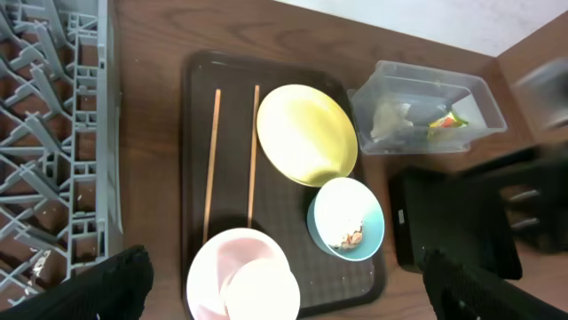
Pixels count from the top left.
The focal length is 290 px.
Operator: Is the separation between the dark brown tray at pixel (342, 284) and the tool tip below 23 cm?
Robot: no
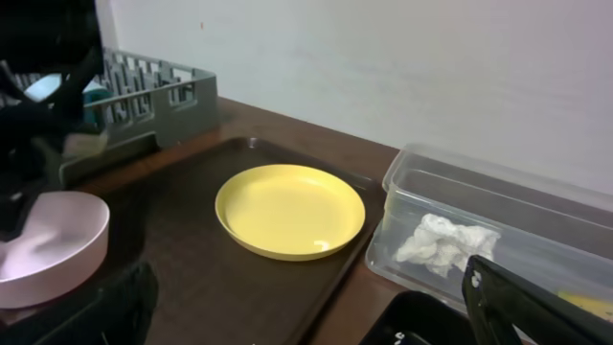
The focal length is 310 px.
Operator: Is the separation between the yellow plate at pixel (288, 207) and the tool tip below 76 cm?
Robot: yes
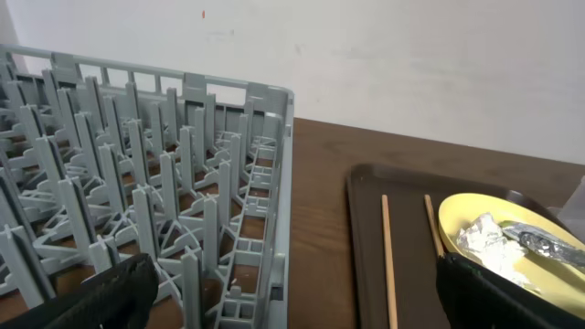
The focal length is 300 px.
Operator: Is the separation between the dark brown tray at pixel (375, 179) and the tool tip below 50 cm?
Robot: yes
